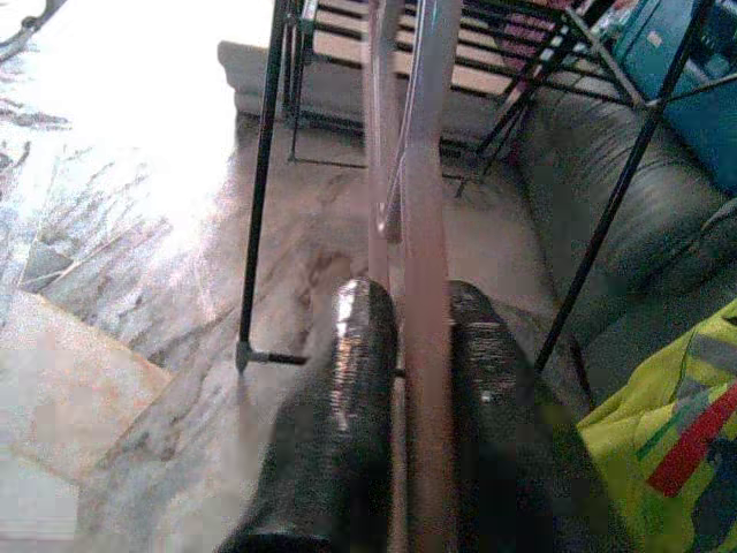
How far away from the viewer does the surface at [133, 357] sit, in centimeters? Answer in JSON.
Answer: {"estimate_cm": 74.8}
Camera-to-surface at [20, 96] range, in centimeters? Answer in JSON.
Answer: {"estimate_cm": 109.2}
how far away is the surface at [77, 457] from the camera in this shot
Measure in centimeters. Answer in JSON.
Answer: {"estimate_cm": 64.3}
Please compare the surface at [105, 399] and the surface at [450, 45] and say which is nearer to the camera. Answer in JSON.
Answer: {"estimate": "surface at [450, 45]"}
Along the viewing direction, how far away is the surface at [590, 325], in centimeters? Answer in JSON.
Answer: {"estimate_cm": 88.9}
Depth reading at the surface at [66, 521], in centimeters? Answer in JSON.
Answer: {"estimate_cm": 59.6}
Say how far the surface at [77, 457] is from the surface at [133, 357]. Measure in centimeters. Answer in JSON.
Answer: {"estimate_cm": 16.1}
